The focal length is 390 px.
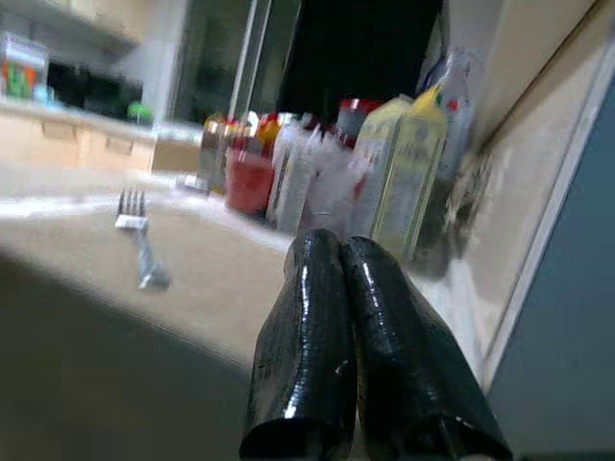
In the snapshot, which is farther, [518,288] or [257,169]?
[257,169]

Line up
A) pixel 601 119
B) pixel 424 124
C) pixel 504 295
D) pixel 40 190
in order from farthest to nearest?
pixel 424 124
pixel 40 190
pixel 504 295
pixel 601 119

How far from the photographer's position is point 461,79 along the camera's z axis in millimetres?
571

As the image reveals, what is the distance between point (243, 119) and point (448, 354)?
29.14 inches

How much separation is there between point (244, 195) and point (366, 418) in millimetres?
522

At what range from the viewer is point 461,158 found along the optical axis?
56.2 centimetres

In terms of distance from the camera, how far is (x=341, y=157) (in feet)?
1.71

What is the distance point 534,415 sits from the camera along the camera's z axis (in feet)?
0.48

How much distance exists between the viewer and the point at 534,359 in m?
0.14

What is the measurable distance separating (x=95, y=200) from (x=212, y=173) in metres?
0.29

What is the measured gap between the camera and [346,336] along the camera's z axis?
0.06 m

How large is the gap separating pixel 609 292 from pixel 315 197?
41.6 centimetres

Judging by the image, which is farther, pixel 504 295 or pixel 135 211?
pixel 135 211

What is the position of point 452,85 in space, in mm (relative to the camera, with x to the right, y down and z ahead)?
(211, -204, 560)

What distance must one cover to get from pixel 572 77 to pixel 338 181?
364mm

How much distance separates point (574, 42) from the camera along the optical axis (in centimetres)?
18.1

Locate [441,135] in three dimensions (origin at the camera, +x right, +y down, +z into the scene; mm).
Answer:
(169, -114, 485)

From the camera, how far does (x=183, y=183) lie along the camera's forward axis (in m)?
0.67

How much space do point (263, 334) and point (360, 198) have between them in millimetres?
470

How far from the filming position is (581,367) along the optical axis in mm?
139

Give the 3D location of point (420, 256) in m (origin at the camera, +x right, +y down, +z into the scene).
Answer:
(0.159, 0.042, 0.542)

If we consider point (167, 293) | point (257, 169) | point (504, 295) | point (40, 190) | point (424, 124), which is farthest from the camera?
point (257, 169)

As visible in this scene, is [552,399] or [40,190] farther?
[40,190]
